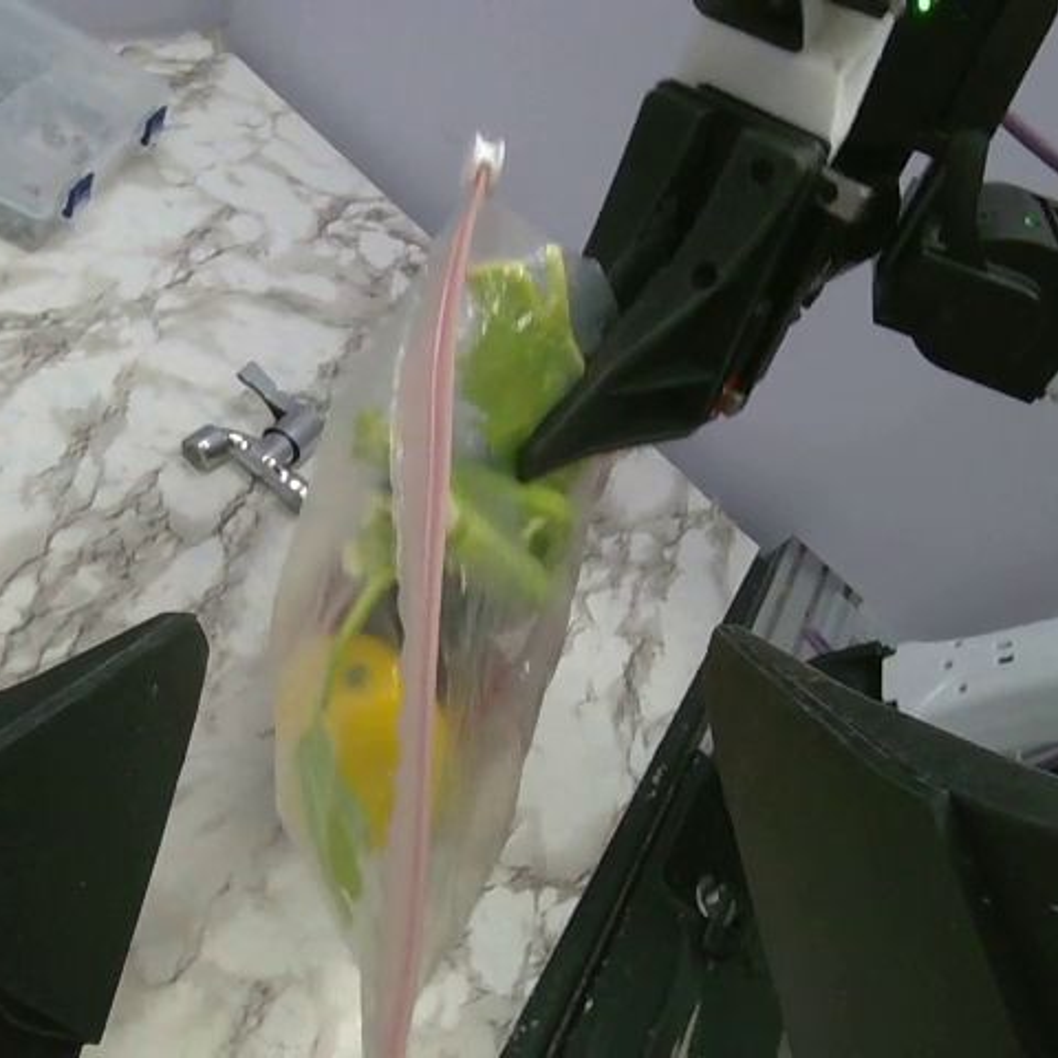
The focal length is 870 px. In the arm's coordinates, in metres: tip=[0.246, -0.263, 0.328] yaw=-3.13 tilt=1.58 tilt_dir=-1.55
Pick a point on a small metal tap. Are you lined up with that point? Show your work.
Small metal tap: at (287, 441)
Spot straight below the gripper: (110, 1013)
Error right in the image ≈ 0.017 m
Error up in the image ≈ 0.323 m
Image right, in the arm's axes = (cos(yaw), sin(yaw)) = (cos(-3.13), sin(-3.13)) = (-1.000, -0.012)
Image up, in the arm's axes = (-sin(yaw), cos(yaw)) = (0.012, -1.000)
Move = error right × image right + error up × image up = 0.017 × (-1.000, -0.012) + 0.323 × (0.012, -1.000) = (-0.013, -0.323) m
Target = tip + move = (0.246, -0.263) + (-0.013, -0.323) = (0.233, -0.586) m
Length of the move = √((-0.013)² + (-0.323)²) = 0.323 m
Lined up (within 0.02 m)? 0.323 ≥ 0.02, so no
